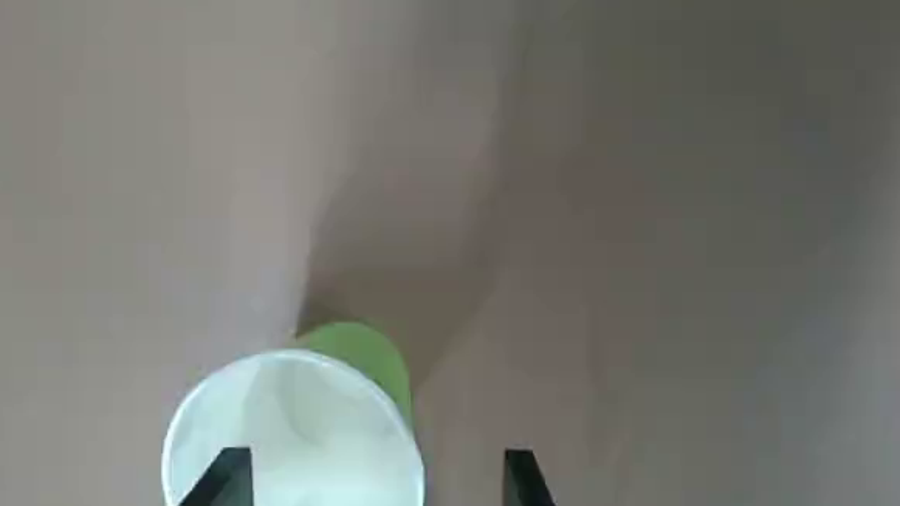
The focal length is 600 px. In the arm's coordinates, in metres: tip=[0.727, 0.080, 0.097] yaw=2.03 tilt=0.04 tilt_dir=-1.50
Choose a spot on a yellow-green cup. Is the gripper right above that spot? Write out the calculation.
Yellow-green cup: at (299, 475)
Where the gripper would land: (399, 391)
Error right in the picture ≈ -0.037 m
Error up in the picture ≈ -0.031 m
Picture right, in the arm's axes = (cos(yaw), sin(yaw)) = (cos(2.03), sin(2.03)) = (-0.443, 0.896)
Picture up, in the arm's axes = (-sin(yaw), cos(yaw)) = (-0.896, -0.443)
Move = error right · picture right + error up · picture up = -0.037 · (-0.443, 0.896) + (-0.031) · (-0.896, -0.443) = (0.044, -0.019) m
Target = tip + move = (0.727, 0.080) + (0.044, -0.019) = (0.771, 0.061) m
Length of the move = √(0.044² + (-0.019)²) = 0.048 m
Lined up (within 0.02 m)? 0.048 ≥ 0.02, so no
